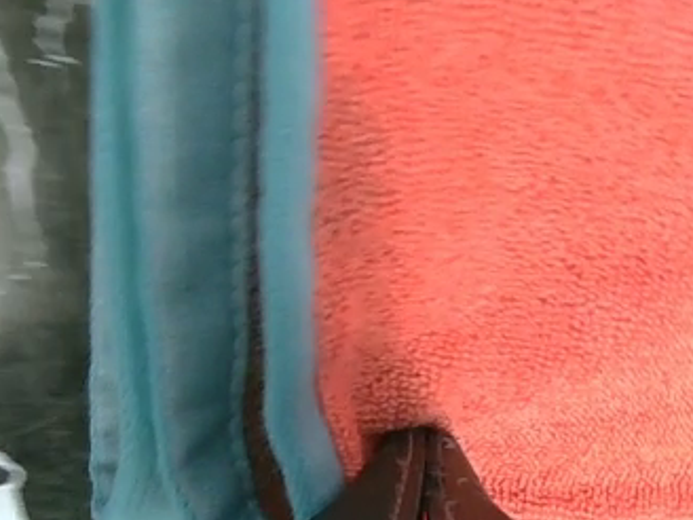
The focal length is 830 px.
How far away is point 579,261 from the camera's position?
0.136 metres

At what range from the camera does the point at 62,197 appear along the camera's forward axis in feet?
0.417

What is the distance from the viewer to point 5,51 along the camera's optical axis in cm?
12.0

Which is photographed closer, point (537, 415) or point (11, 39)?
point (11, 39)

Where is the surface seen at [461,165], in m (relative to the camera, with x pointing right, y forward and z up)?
(0.018, 0.129, 0.014)

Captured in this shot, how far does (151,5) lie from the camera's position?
11.5 cm

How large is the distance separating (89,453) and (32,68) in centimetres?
6.2

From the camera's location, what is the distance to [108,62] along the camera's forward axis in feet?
0.386

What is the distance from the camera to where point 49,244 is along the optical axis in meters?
0.129

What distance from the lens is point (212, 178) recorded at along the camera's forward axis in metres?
0.123

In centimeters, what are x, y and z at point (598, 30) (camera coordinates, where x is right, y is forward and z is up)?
(3.9, 12.7, 3.5)

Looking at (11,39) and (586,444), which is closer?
(11,39)

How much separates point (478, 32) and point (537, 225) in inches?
1.23

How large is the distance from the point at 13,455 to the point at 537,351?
89mm

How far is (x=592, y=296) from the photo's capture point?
13.7 centimetres

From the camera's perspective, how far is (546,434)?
14.4 cm

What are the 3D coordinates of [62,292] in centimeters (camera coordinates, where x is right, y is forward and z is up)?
(-4.3, 13.2, -0.5)

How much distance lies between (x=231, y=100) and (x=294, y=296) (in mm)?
29

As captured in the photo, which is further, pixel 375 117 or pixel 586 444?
pixel 586 444

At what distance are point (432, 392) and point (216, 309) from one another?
0.038 meters
